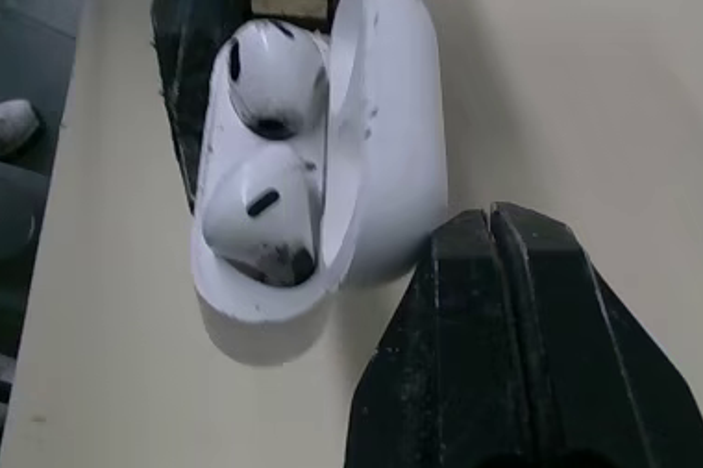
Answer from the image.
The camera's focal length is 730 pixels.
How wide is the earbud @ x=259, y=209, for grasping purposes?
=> 14 mm.
